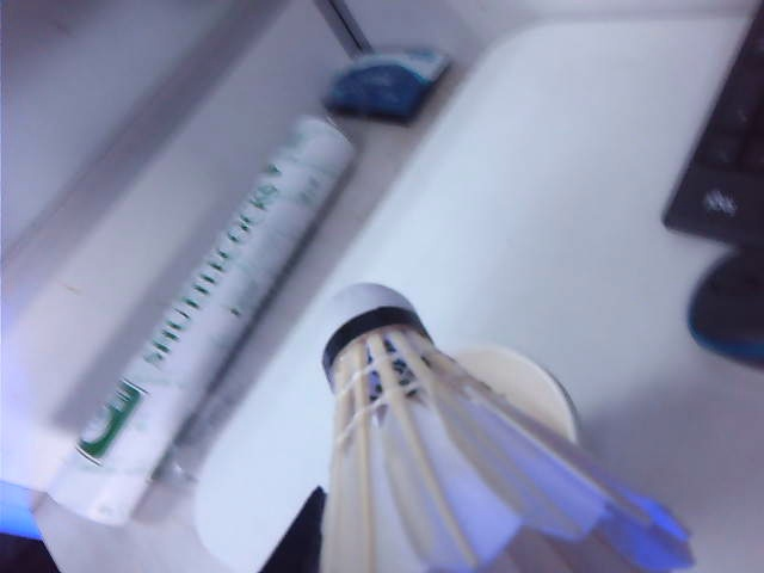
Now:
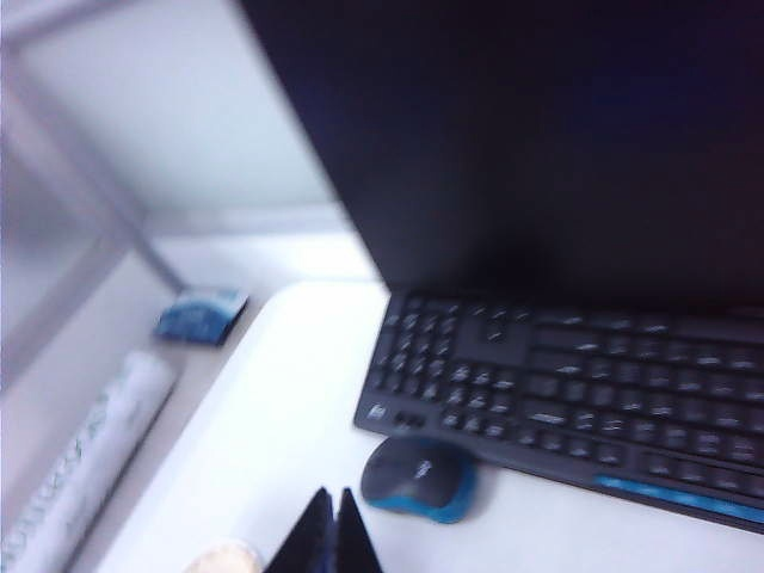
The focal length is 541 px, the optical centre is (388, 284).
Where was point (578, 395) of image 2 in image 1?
out of view
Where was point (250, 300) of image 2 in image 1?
[452, 61]
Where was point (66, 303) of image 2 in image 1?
[227, 43]
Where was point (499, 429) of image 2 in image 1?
out of view
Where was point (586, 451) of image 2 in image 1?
out of view
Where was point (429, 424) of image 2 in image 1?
out of view
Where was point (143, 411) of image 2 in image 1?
[319, 191]
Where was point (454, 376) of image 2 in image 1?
out of view
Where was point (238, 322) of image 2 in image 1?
[437, 90]
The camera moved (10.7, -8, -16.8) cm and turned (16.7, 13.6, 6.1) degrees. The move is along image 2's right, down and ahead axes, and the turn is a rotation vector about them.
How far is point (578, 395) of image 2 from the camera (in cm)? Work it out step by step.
Same point in image 1: out of view, so can't triangulate
Estimated depth ≈ 39.7 cm
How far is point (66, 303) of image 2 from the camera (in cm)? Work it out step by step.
Same point in image 1: (227, 43)
Lens distortion: small
Without the rotation = (227, 43) rotated by (-16.7, -13.6, -6.1) degrees = (75, 225)
Parallax in y = 225 - 303 = -78 px
Pixels from centre = 225 - 284 = -59 px
Depth = (focal length * move down - pixels from centre * move ahead) / parallax = (541 * (-8) - (-59) * (-16.8)) / (-78) = (-4328 - 991.2) / (-78) = -5319.2 / (-78) = 68.2 cm
